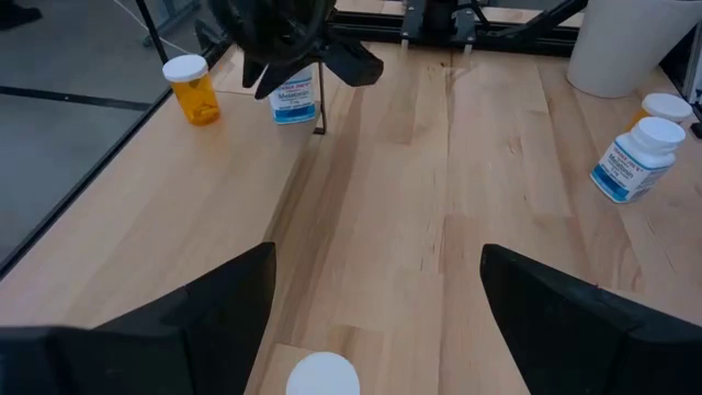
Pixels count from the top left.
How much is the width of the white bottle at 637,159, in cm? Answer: 5.5 cm.
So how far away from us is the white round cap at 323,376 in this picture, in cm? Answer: 22.0 cm.
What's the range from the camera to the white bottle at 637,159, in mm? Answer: 352 mm.
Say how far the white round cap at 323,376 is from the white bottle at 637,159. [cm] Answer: 36.4 cm.
